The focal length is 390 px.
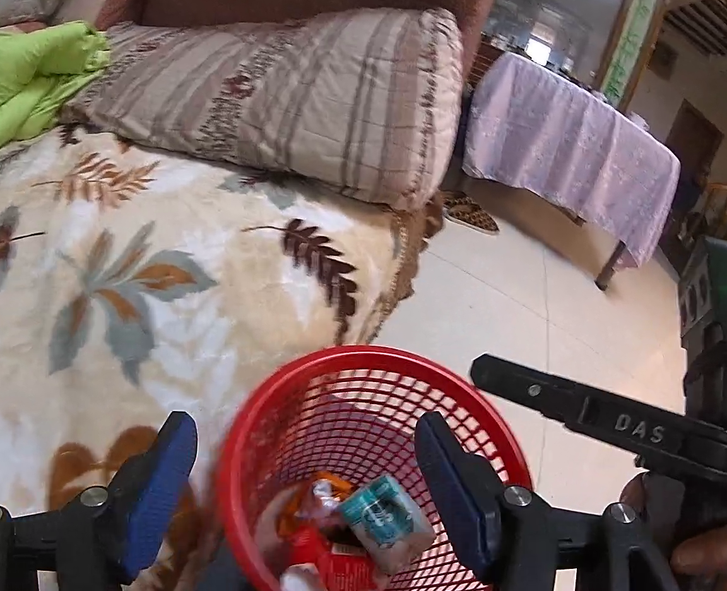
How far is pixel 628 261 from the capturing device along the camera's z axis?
61.11 inches

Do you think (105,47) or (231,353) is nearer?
(231,353)

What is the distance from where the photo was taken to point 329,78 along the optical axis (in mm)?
424

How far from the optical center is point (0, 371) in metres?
0.161

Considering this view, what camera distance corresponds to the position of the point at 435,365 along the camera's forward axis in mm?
286

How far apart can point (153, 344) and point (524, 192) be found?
7.576 ft

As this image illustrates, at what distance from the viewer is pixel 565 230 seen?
199.6 cm

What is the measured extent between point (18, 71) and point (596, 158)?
1.865 meters

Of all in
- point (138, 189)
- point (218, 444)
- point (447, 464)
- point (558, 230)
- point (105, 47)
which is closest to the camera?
point (447, 464)

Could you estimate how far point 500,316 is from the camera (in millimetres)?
1173

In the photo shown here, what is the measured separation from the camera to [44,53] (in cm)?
33.9

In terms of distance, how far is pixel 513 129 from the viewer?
4.873ft

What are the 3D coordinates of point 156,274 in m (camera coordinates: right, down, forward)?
(-0.160, -0.018, 0.272)

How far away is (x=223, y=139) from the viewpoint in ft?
1.386

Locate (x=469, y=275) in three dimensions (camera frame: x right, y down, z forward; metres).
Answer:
(0.365, -0.070, 1.294)

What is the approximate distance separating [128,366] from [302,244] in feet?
0.653

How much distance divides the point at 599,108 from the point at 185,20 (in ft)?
5.010

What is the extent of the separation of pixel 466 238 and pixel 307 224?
1205 mm

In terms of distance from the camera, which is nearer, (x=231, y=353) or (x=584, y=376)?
(x=231, y=353)

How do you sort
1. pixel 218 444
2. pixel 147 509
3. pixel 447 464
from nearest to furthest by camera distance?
pixel 147 509, pixel 447 464, pixel 218 444

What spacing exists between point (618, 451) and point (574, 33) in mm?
3171

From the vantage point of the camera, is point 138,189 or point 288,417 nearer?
point 288,417

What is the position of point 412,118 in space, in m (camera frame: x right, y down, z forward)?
(0.060, -0.197, 0.402)
